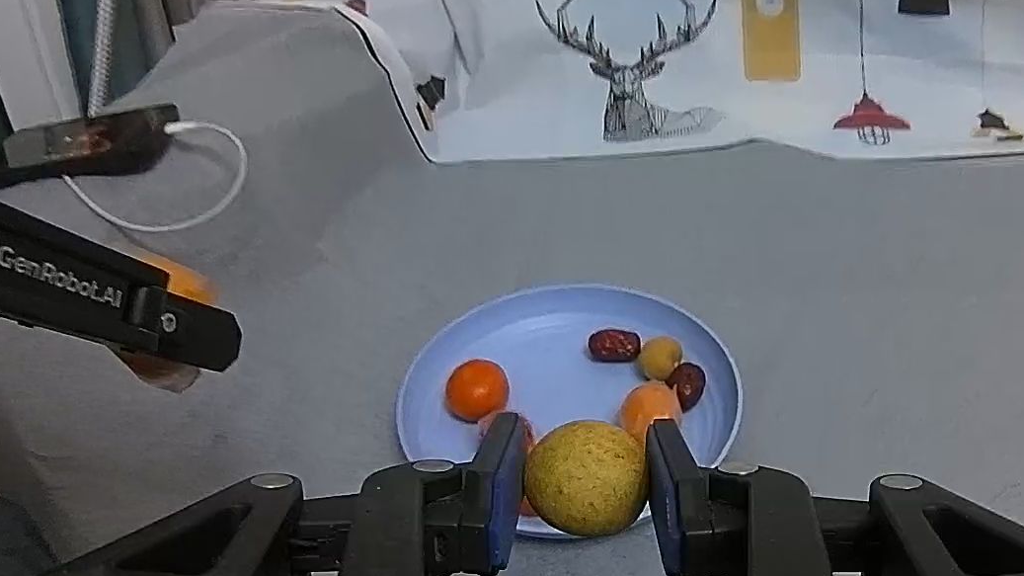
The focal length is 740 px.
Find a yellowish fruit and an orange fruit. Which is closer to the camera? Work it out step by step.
Yellowish fruit: pixel (586, 479), depth ≈ 11.9 cm
Orange fruit: pixel (476, 390), depth ≈ 42.3 cm
Depths: 11.9 < 42.3
Answer: yellowish fruit
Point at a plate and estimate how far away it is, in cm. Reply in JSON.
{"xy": [536, 332], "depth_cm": 48.6}
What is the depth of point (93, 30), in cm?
85.7
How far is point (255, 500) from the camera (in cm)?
8.5
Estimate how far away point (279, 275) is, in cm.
49.4
